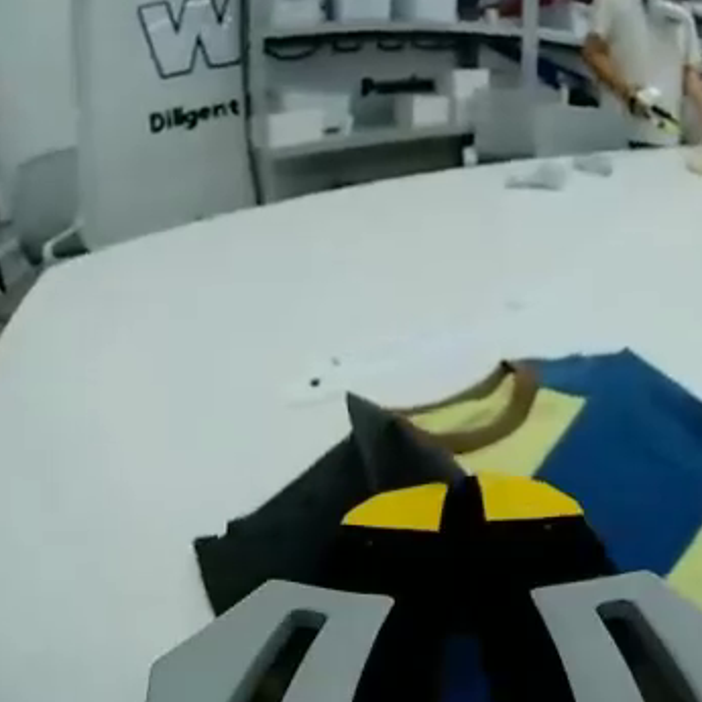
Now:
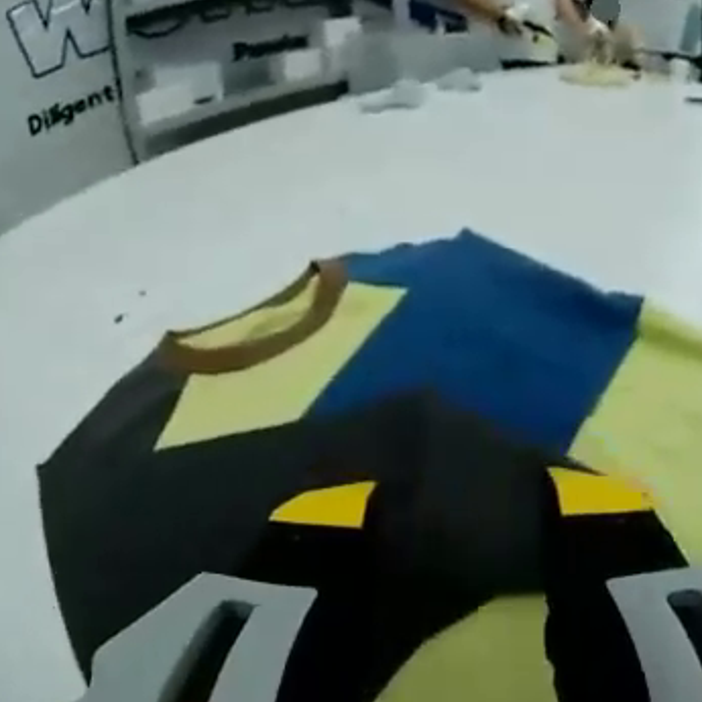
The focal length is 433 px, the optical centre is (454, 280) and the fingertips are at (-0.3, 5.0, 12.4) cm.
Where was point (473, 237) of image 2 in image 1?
[634, 357]
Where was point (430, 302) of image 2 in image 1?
[603, 412]
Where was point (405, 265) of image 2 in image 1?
[583, 376]
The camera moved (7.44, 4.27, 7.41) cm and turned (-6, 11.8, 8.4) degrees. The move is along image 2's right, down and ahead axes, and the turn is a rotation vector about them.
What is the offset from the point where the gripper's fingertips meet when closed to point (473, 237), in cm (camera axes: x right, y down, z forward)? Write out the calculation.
In image 1: (634, 357)
Lens distortion: too large to triangulate
Estimated depth ≈ 31.9 cm
Right of the camera = (x − centre x) × depth ÷ focal length = (473 − 454) × 31.9 ÷ 433 = 1.4 cm
Down from the camera = (y − centre y) × depth ÷ focal length = (237 − 280) × 31.9 ÷ 433 = -3.2 cm
Offset = (right, down, depth) − fingertips = (1.4, -3.2, 31.9) − (-0.3, 5.0, 12.4) = (1.7, -8.2, 19.5) cm
Would closing now pinch that exact spot? no
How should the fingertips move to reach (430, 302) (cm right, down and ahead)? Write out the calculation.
In image 1: (603, 412)
Lens distortion: too large to triangulate
Estimated depth ≈ 25.8 cm
Right of the camera = (x − centre x) × depth ÷ focal length = (430 − 454) × 25.8 ÷ 433 = -1.4 cm
Down from the camera = (y − centre y) × depth ÷ focal length = (302 − 280) × 25.8 ÷ 433 = 1.3 cm
Offset = (right, down, depth) − fingertips = (-1.4, 1.3, 25.8) − (-0.3, 5.0, 12.4) = (-1.1, -3.7, 13.4) cm
Would closing now pinch that exact spot? no
